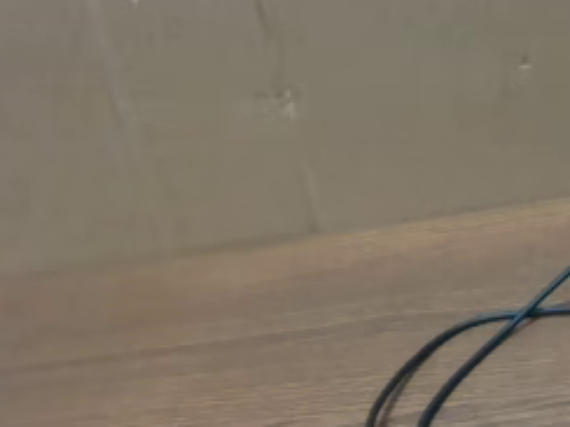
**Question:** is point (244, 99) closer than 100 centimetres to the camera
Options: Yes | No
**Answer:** Yes

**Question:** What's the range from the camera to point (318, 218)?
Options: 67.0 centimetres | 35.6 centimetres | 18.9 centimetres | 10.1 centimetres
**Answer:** 67.0 centimetres

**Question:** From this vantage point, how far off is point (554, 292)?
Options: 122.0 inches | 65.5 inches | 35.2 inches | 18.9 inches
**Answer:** 18.9 inches

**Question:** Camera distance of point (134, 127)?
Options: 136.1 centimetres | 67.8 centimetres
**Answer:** 67.8 centimetres

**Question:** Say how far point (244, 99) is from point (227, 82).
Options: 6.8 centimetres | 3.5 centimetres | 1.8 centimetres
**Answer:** 1.8 centimetres

